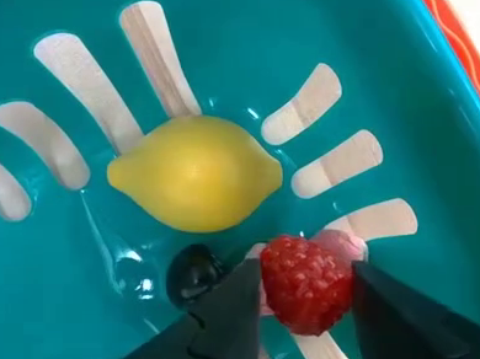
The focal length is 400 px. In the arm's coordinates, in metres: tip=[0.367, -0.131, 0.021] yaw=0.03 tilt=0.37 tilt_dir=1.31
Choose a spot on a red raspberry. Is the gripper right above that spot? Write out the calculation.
Red raspberry: at (307, 291)
Where the gripper would land: (317, 278)
Offset right in the image ~ -0.004 m
Offset up in the image ~ -0.002 m
Image right, in the arm's axes = (cos(yaw), sin(yaw)) = (cos(0.03), sin(0.03)) = (1.000, 0.030)
Image up, in the arm's axes = (-sin(yaw), cos(yaw)) = (-0.030, 1.000)
Move = offset right * image right + offset up * image up = -0.004 * (1.000, 0.030) + (-0.002) * (-0.030, 1.000) = (-0.004, -0.002) m
Target = tip + move = (0.367, -0.131) + (-0.004, -0.002) = (0.363, -0.133) m
Distance to move = sqrt((-0.004)**2 + (-0.002)**2) = 0.004 m
Lined up (within 0.02 m)? 0.004 < 0.02, so yes
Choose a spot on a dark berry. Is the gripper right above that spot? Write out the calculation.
Dark berry: at (195, 272)
Where the gripper would land: (317, 278)
Offset right in the image ~ -0.037 m
Offset up in the image ~ -0.007 m
Image right, in the arm's axes = (cos(yaw), sin(yaw)) = (cos(0.03), sin(0.03)) = (1.000, 0.030)
Image up, in the arm's axes = (-sin(yaw), cos(yaw)) = (-0.030, 1.000)
Move = offset right * image right + offset up * image up = -0.037 * (1.000, 0.030) + (-0.007) * (-0.030, 1.000) = (-0.037, -0.008) m
Target = tip + move = (0.367, -0.131) + (-0.037, -0.008) = (0.330, -0.139) m
Distance to move = sqrt((-0.037)**2 + (-0.008)**2) = 0.038 m
Lined up (within 0.02 m)? 0.038 >= 0.02, so no
